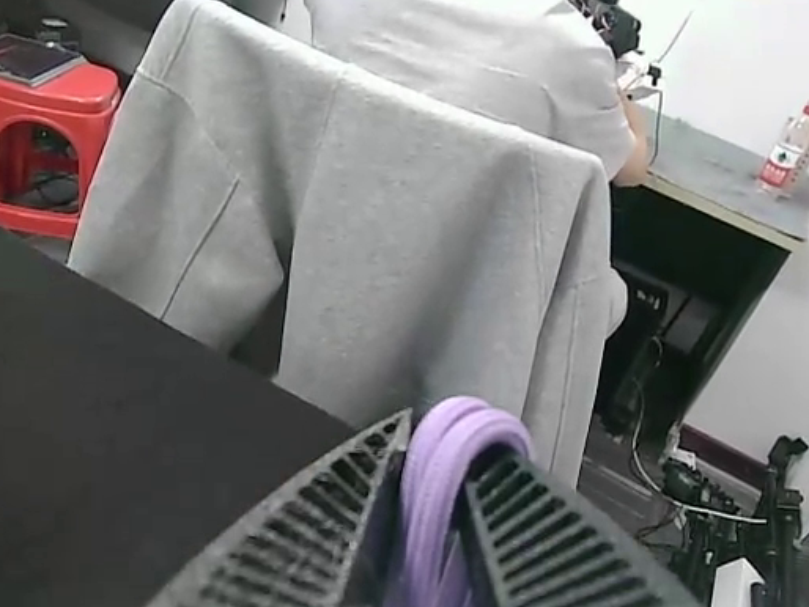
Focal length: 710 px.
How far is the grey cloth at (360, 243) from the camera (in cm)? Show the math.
Physical size ≈ 57.7 cm
Opposite edges: (110, 141), (604, 344)
Apparent size = √((604 - 110)² + (344 - 141)²) = 534 px
Distance = focal length × physical size / apparent size = 710 × 57.7 / 534 = 76.7 cm
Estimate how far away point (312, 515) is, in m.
0.100
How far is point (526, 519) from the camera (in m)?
0.101
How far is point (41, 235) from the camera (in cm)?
169.1
